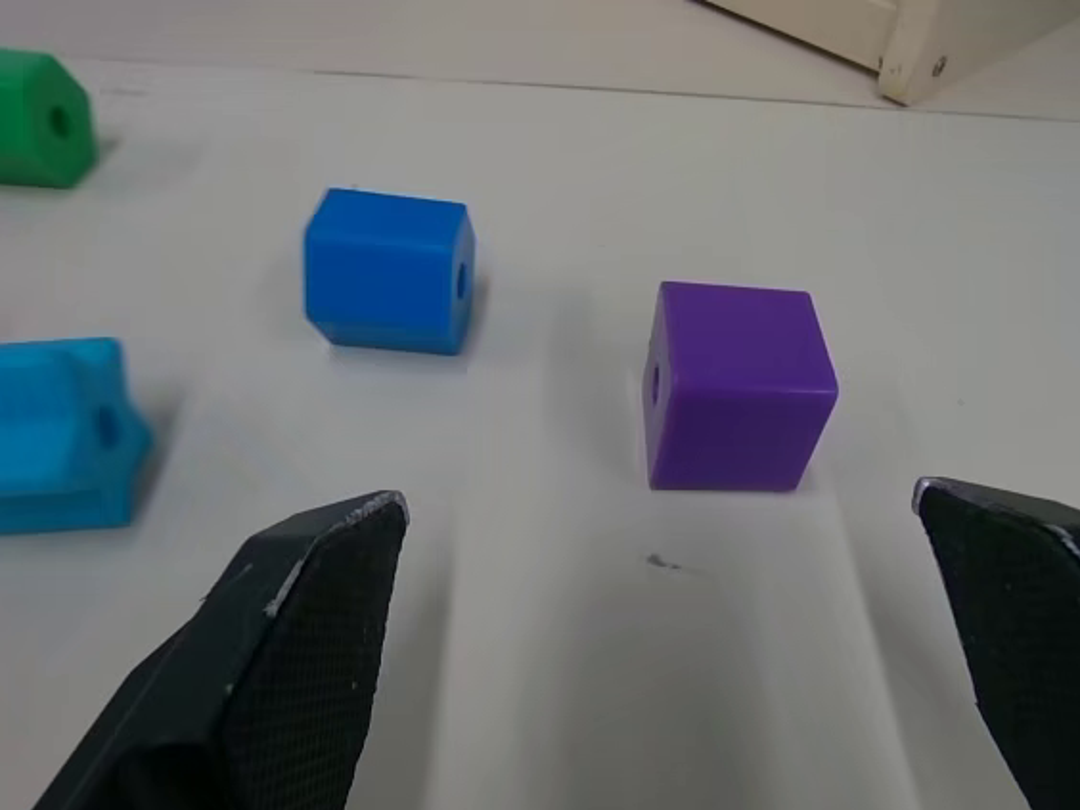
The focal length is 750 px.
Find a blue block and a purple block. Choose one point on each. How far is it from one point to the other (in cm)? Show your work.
Blue block: at (389, 269), depth: about 15.3 cm
Purple block: at (738, 383), depth: about 12.9 cm
Offset across the image: about 7.1 cm
Depth offset = 15.3 - 12.9 = 2.4 cm
Straight-line distance = sqrt(offset across the image^2 + depth offset^2) = sqrt(7.1^2 + 2.4^2) = 7.5 cm
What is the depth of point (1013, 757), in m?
0.08
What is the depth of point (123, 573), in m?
0.13
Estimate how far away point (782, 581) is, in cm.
14.0
